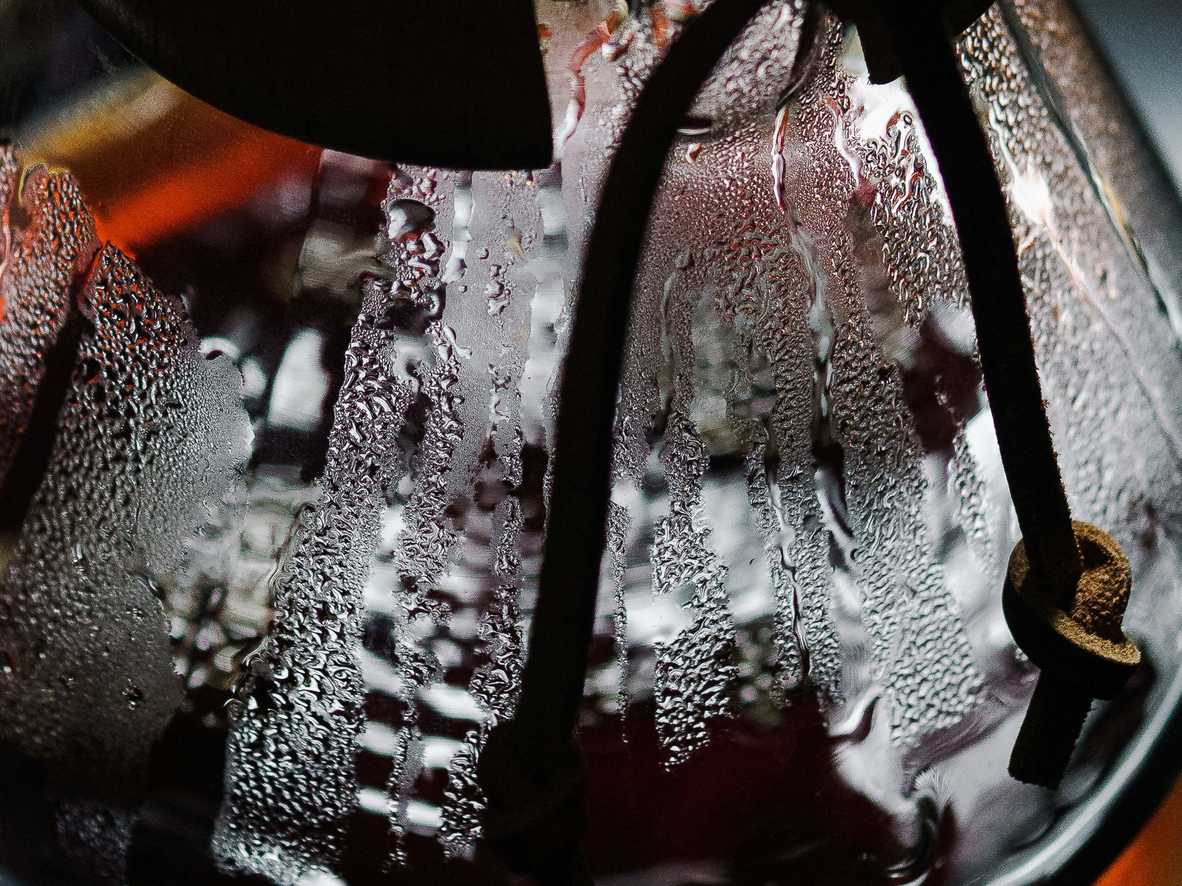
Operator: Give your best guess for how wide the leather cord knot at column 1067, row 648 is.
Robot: Roughly 1.0 cm
